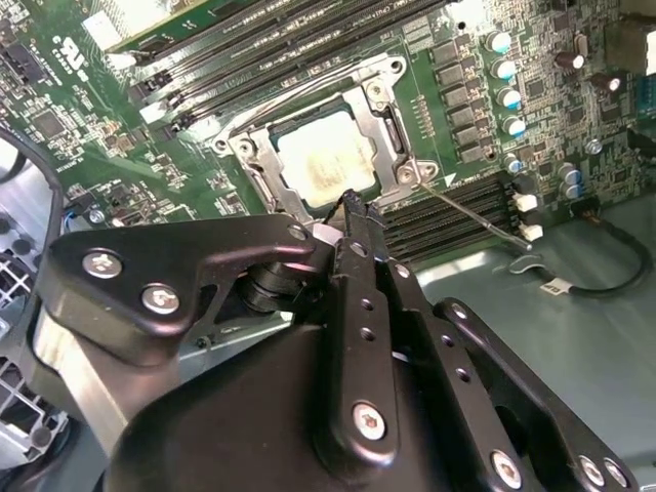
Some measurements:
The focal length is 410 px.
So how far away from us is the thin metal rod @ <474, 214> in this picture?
225 mm.

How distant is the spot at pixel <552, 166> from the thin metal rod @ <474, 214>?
47 mm.

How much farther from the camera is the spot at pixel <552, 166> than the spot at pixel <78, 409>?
141 mm.

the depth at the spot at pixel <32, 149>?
204 mm.

